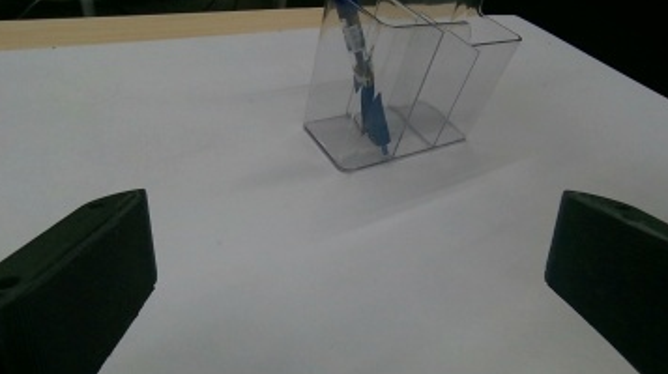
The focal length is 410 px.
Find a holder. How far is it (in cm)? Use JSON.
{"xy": [423, 96], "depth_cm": 26.2}
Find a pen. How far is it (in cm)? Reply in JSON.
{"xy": [367, 88], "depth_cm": 23.5}
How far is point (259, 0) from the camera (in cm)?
191.9
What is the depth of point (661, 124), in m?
0.423
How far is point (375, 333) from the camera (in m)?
0.197
